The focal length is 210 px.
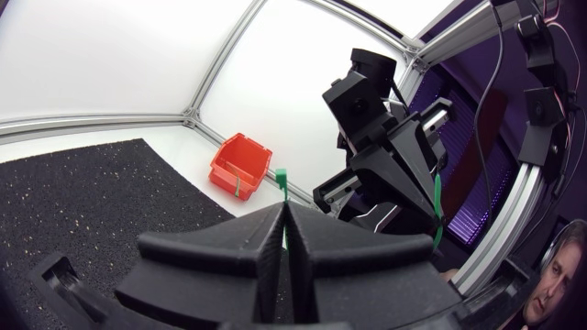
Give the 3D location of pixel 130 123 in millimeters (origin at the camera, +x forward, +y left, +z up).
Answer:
(533, 496, 84)

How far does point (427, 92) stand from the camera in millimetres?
2173

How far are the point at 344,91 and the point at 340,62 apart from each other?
68.3 cm

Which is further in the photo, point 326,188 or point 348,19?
point 348,19

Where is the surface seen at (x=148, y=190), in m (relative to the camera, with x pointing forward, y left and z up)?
(0.364, 0.287, -0.086)

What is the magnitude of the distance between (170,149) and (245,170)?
0.921 feet

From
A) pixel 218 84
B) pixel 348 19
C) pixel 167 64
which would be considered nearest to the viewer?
pixel 167 64

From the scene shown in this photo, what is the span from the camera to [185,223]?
35.8cm

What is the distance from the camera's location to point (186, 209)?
396 mm

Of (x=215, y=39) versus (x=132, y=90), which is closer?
(x=132, y=90)

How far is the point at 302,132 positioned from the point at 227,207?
43.3 cm

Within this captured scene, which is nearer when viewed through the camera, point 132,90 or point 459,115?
point 132,90

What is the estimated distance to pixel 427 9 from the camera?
41.0cm

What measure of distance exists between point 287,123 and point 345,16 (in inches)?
20.60

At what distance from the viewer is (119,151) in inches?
15.42

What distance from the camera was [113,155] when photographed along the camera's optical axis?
1.200 feet

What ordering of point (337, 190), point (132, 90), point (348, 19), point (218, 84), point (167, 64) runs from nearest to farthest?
point (337, 190) < point (132, 90) < point (167, 64) < point (348, 19) < point (218, 84)

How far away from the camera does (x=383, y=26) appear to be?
696 millimetres

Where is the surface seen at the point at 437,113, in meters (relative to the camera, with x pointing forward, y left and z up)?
(0.156, -0.145, 0.034)

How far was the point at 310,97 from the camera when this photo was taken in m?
0.796

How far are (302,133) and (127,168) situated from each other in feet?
2.059

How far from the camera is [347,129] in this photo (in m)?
0.183

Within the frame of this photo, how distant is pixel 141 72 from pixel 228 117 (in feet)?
1.399
